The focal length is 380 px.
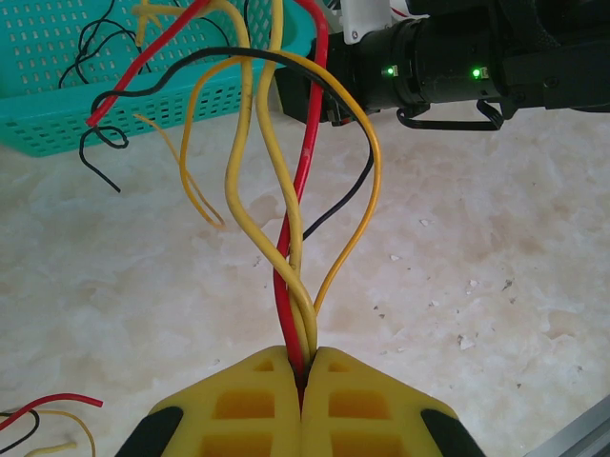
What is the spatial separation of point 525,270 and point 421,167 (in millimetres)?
146

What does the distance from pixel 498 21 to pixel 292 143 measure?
204mm

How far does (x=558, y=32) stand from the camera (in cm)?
17.0

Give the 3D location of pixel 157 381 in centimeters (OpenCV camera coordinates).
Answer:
(-10.2, 10.9, 27.0)

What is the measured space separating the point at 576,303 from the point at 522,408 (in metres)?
0.13

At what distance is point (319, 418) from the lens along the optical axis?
0.201ft

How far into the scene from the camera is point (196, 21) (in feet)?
1.23

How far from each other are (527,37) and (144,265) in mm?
284

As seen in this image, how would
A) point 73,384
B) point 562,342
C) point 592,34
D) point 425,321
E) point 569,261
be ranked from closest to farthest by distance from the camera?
point 592,34 → point 73,384 → point 425,321 → point 562,342 → point 569,261

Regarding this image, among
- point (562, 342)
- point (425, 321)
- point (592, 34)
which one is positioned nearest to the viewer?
point (592, 34)

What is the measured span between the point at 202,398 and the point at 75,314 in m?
0.25

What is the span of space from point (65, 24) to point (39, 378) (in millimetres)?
307

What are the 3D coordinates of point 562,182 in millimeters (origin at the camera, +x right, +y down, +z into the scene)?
(300, -56, 421)

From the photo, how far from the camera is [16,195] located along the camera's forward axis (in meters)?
0.29

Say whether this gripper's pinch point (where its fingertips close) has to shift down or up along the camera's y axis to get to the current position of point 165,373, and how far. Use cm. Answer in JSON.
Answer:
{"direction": "down", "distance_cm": 7.0}

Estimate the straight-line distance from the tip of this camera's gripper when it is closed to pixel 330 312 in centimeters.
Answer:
22.4

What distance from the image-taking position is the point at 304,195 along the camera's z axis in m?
0.34

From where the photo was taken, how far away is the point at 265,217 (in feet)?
1.08

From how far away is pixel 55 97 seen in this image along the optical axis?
0.697 ft

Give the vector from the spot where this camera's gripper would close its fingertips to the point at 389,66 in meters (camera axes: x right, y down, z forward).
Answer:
(0.057, -0.140, 0.144)

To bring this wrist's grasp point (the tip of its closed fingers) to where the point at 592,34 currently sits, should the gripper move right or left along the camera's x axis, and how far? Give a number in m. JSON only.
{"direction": "right", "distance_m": 0.127}

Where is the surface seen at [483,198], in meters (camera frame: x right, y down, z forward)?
(0.193, -0.035, 0.389)

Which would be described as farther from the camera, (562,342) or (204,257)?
(562,342)

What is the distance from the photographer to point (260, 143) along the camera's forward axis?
35.2 centimetres

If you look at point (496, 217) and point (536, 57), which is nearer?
point (536, 57)

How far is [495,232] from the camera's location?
1.240 feet
